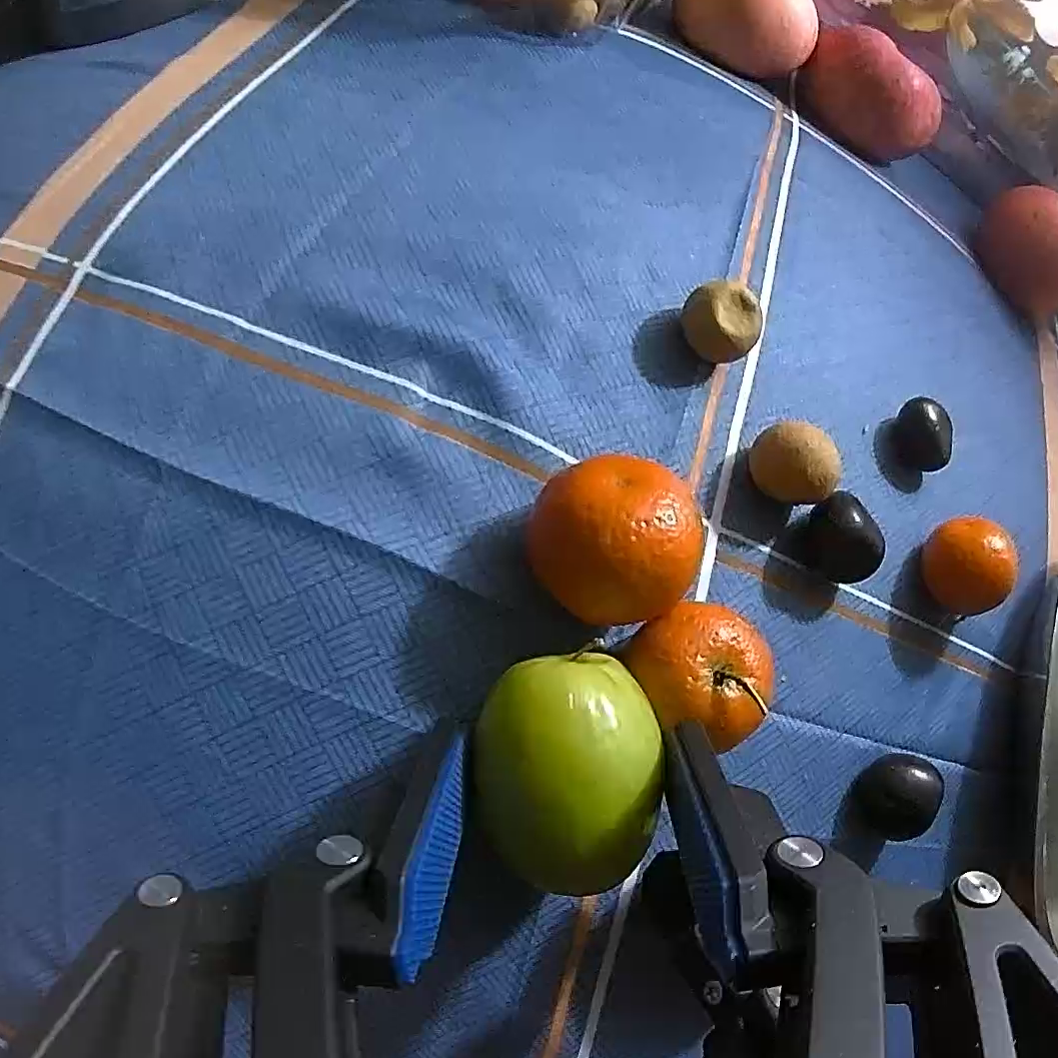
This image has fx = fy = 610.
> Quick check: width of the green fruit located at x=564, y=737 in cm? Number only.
3.7
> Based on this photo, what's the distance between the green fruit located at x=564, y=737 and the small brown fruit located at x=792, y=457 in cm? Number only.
10.1
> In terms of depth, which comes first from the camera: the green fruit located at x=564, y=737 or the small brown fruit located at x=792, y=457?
green fruit
